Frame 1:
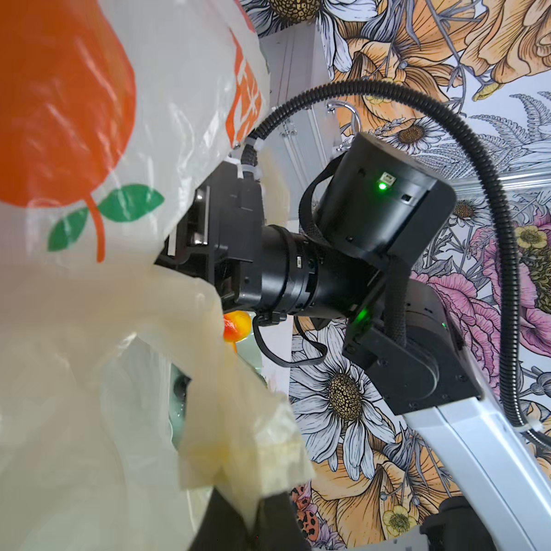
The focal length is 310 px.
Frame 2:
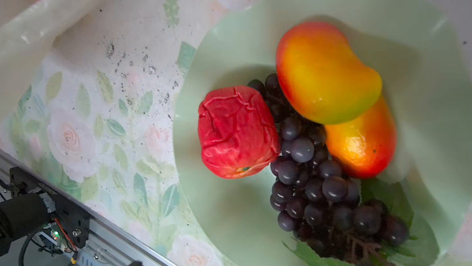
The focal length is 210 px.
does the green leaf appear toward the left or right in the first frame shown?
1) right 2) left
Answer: 2)
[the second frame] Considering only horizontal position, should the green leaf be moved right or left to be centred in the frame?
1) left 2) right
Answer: 1)
